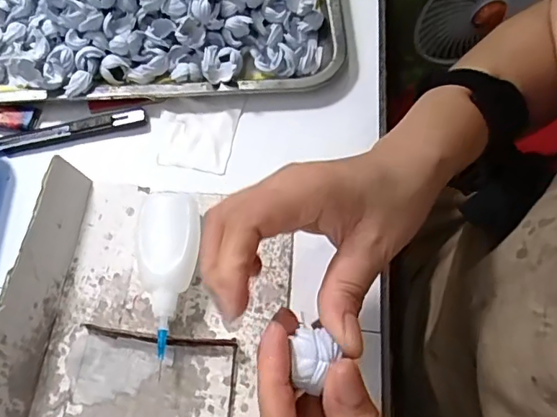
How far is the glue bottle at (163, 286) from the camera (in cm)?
34.0
